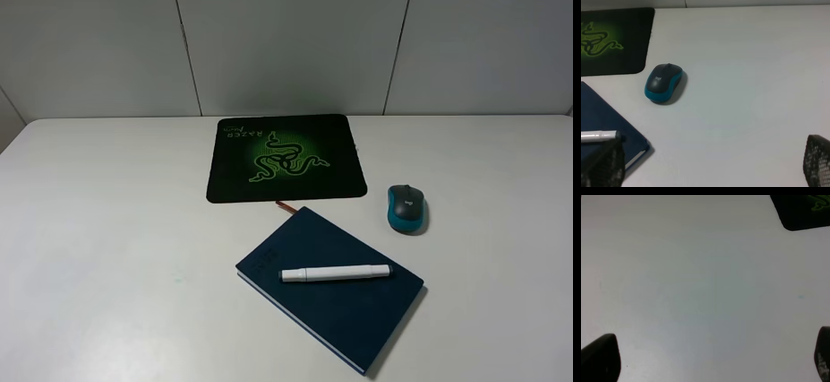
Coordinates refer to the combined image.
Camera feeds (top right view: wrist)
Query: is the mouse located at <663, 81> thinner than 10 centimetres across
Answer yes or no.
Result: Yes.
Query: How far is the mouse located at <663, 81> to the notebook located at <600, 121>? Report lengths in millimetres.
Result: Approximately 130 millimetres.
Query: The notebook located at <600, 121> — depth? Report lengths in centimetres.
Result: Approximately 42.0 centimetres.
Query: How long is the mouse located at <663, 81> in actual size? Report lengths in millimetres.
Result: Approximately 84 millimetres.
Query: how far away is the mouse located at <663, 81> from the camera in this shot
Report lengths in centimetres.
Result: Approximately 43.1 centimetres.
